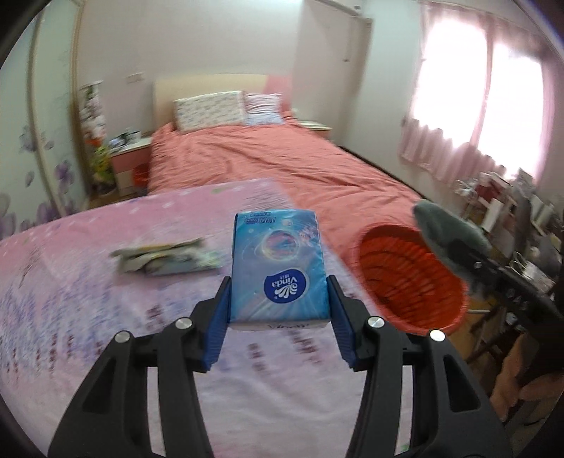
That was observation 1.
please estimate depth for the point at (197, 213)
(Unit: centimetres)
38.5
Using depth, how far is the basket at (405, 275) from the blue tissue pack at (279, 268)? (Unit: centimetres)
47.4
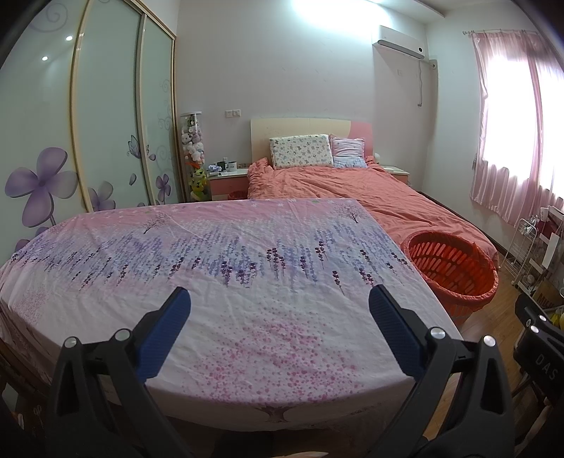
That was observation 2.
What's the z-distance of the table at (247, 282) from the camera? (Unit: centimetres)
33.9
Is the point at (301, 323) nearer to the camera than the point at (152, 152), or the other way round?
point at (301, 323)
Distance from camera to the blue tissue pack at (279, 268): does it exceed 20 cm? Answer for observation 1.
No
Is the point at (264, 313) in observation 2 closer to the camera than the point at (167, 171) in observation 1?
Yes
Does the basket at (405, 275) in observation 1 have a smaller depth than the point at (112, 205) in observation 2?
Yes
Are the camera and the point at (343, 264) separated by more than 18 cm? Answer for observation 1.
Yes
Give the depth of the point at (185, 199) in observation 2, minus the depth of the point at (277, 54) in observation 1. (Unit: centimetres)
59.7
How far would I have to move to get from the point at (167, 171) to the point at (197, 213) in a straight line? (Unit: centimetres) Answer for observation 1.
89.9
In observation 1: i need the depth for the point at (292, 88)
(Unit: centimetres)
214.1
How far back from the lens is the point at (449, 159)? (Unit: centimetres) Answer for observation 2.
216.0
